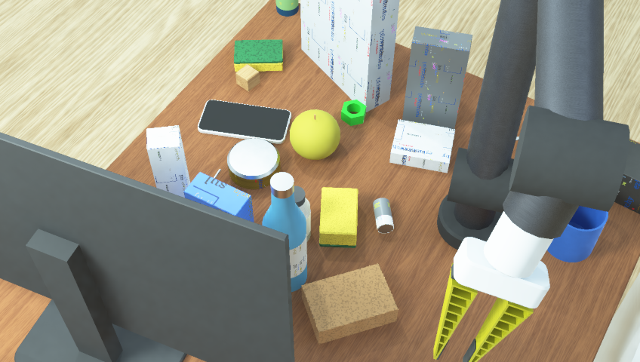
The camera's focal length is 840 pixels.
The z-distance from the camera to the nut located at x=353, y=108 is 1.44 m.
From where the picture was taken, the battery located at x=383, y=216 is about 1.28 m away.
In the comparison between the spot at x=112, y=314 and the spot at x=472, y=65, the closer to the camera is the spot at x=112, y=314.
